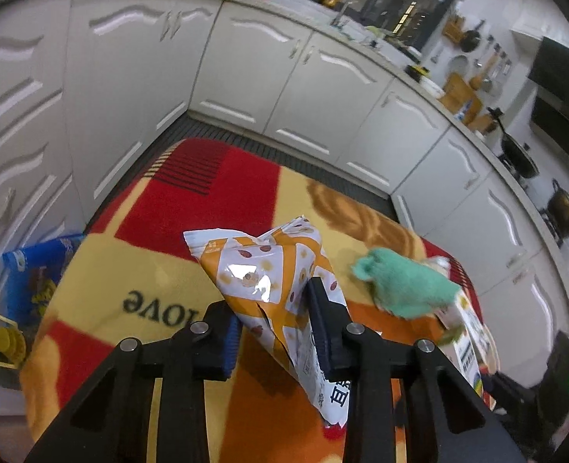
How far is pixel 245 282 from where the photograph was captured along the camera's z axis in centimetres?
9.3

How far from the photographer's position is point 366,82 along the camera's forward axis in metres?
0.972

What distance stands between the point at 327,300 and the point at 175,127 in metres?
1.242

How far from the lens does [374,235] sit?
0.992ft

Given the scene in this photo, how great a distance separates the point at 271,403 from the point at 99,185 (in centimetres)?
72.9

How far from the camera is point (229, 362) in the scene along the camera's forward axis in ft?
0.233

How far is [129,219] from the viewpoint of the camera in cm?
17.2

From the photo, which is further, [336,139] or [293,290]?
[336,139]

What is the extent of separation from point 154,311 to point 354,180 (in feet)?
4.796

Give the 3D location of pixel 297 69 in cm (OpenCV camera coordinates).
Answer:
(6.8, -78.0, 96.1)

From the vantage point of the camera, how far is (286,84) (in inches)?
40.50

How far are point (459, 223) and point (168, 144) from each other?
140.7 cm

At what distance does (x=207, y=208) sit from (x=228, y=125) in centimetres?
117.1

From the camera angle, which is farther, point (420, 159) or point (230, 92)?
point (420, 159)

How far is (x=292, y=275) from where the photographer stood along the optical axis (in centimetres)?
10.6

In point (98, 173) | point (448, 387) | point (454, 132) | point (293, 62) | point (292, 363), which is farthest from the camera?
point (454, 132)

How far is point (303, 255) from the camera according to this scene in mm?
115

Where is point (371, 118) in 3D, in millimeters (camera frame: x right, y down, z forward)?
(477, -605, 1122)

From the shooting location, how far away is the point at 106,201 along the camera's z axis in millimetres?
634

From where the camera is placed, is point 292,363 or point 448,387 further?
point 292,363

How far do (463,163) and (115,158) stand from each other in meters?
1.505

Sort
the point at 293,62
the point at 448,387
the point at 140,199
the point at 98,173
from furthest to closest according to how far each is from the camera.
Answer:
the point at 293,62 → the point at 98,173 → the point at 140,199 → the point at 448,387

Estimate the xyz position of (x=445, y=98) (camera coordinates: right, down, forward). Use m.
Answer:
(1.040, -0.836, 1.086)
